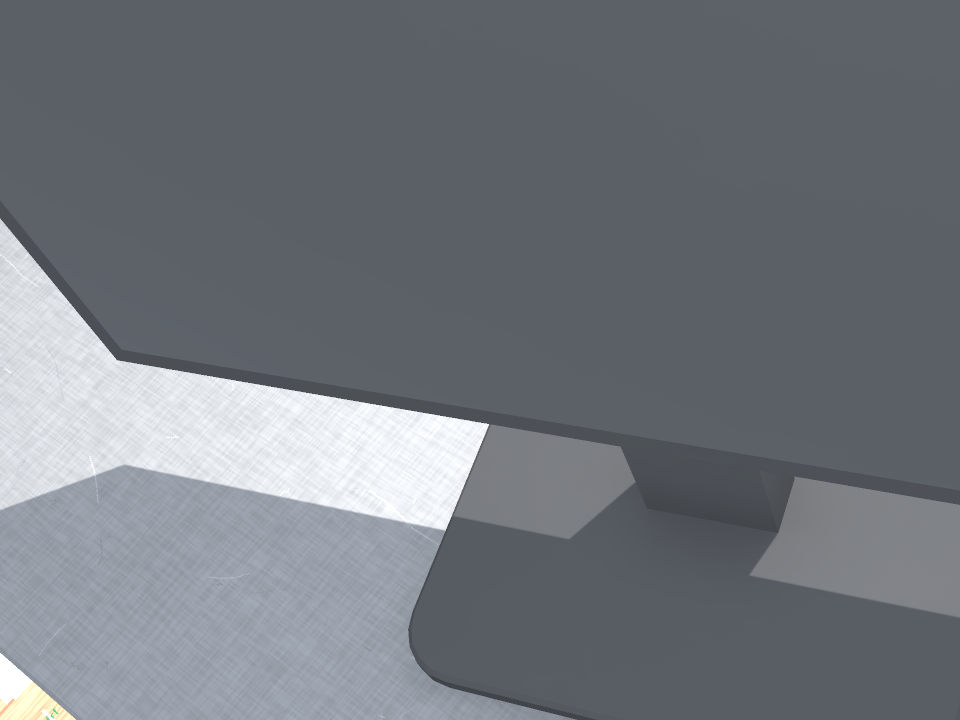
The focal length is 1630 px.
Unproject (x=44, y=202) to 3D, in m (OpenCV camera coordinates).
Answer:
(-0.161, -0.058, 0.603)

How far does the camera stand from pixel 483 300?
0.55 metres

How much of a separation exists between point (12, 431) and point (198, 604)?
158mm

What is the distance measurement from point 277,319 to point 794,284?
0.22 m

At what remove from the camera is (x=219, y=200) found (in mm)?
556

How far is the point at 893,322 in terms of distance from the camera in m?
0.48

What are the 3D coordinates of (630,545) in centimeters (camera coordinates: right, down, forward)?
(6.0, 7.5, 65.7)

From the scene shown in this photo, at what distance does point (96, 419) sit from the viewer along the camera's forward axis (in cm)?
79.4

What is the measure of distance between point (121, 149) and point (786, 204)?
231mm

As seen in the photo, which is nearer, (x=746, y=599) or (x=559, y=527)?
(x=746, y=599)

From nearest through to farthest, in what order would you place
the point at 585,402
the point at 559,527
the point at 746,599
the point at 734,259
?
1. the point at 734,259
2. the point at 585,402
3. the point at 746,599
4. the point at 559,527

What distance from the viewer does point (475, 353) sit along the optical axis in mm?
583

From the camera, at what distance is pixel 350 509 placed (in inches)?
28.33

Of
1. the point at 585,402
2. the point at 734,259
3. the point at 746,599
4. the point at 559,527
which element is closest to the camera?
the point at 734,259

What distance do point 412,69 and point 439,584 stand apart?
0.28 m

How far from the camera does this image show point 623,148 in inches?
17.80

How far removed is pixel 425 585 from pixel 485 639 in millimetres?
38

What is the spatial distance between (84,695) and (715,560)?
0.28 metres

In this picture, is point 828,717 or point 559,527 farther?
point 559,527

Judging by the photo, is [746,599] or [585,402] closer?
[585,402]

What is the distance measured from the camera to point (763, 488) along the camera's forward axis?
61.4 centimetres

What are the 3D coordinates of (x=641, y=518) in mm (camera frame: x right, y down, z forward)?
(65, 64, 663)

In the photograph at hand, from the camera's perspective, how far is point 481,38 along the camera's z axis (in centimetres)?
43.4
